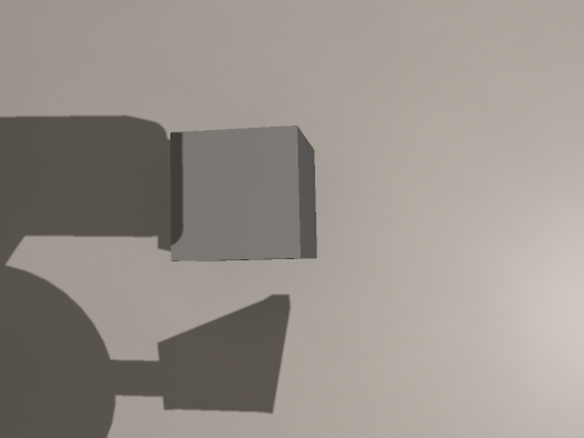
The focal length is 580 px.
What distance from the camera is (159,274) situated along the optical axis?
0.235 m

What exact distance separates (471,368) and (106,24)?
20.1 centimetres

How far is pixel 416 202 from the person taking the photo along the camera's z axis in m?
0.220

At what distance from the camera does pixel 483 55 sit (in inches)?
8.63

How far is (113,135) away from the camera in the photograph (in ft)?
0.795

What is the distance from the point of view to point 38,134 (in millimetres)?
248

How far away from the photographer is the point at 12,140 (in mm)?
250

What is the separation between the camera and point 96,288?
239mm

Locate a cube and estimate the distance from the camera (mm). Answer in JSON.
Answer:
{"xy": [242, 195], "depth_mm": 187}

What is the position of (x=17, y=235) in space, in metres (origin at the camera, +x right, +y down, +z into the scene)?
(-0.114, 0.007, 0.246)

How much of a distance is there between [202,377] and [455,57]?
0.159 m

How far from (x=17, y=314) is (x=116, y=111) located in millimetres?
93

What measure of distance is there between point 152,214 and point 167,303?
0.119ft

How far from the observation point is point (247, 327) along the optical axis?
22.7cm

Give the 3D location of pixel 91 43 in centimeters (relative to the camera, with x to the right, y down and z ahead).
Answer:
(-8.4, -7.4, 24.7)
